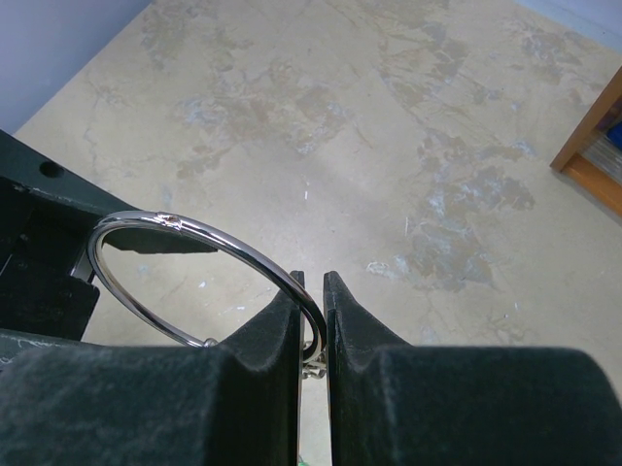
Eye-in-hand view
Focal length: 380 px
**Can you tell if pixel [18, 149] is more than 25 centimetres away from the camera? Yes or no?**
no

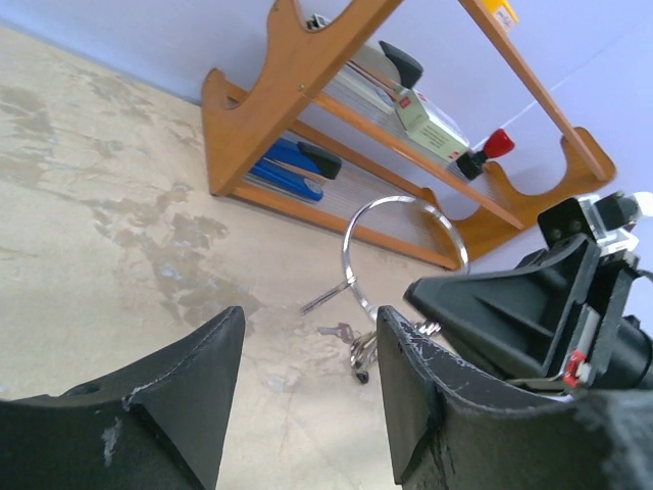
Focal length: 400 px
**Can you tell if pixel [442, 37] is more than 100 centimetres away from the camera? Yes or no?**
no

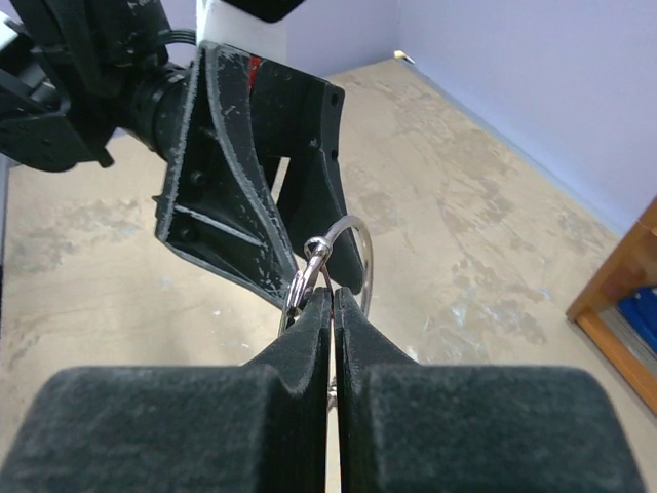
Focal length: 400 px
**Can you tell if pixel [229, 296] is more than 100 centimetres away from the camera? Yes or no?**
no

